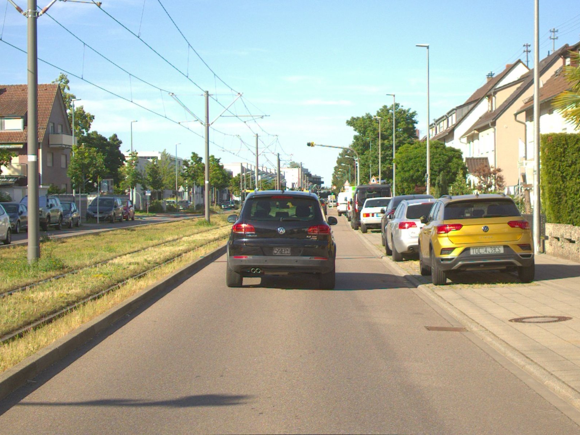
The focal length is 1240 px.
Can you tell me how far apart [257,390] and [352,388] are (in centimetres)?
80

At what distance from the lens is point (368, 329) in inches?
578

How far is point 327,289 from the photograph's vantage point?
20848 mm

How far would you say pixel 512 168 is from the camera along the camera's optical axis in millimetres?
73049

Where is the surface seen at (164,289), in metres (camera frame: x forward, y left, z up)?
(18.93, 1.91, -1.09)

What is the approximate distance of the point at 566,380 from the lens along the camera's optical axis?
34.6 ft

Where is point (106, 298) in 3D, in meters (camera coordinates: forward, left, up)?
(18.32, 2.71, -1.19)

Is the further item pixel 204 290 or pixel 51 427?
pixel 204 290

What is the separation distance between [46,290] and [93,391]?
10190mm

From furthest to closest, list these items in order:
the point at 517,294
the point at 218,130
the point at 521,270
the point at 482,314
1. the point at 218,130
2. the point at 521,270
3. the point at 517,294
4. the point at 482,314

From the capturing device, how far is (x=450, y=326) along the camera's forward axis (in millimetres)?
15292

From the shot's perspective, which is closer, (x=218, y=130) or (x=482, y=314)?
(x=482, y=314)

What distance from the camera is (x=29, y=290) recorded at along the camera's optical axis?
19.7m

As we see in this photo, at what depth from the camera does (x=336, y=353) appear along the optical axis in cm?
1241

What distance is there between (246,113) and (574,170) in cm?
3890

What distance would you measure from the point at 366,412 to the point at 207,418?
1.18 meters

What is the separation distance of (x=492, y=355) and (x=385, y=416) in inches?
150

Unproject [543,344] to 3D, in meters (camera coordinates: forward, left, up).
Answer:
(12.92, -2.65, -1.32)

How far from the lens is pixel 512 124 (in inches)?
3101

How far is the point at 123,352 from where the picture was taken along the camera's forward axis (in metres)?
12.1

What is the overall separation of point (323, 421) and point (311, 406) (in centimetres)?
71

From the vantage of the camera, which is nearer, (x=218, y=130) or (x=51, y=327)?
(x=51, y=327)

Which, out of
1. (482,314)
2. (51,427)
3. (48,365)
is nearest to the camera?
(51,427)
